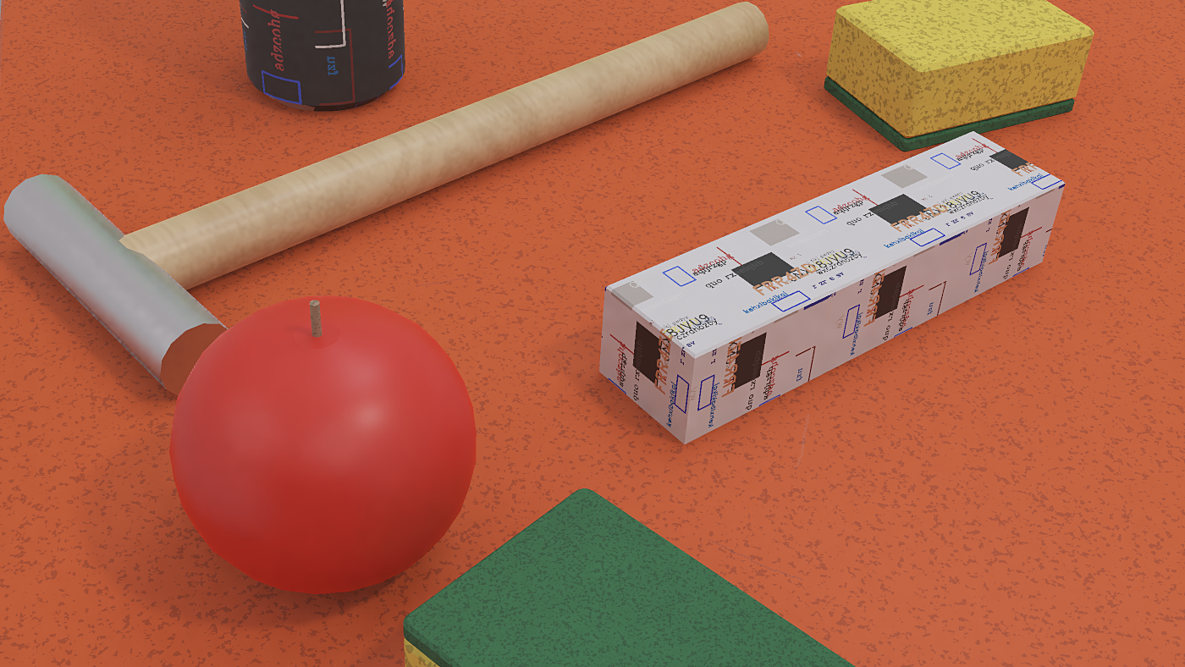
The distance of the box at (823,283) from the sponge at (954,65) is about 16.9 cm.
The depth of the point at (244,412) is 36.6 cm.
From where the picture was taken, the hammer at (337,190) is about 53.3 cm away.
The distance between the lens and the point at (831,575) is 42.5 cm.
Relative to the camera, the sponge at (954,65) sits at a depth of 59.7 cm.
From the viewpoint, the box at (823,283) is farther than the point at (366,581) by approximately 8.8 cm.
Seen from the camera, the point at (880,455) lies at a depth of 46.6 cm.
